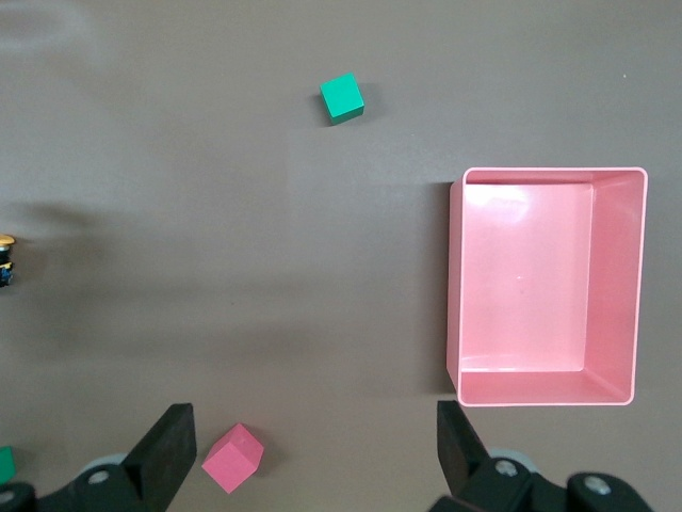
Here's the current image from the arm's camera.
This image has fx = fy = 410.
> Imagine wiping the image blank with a sideways stroke beginning at the right border. Does the pink bin at (544,293) vanish ahead of the centre point?
Yes.
> Which image half, left or right, should the arm drop a lid in so it shares a side with the pink bin at (544,293)?
Right.
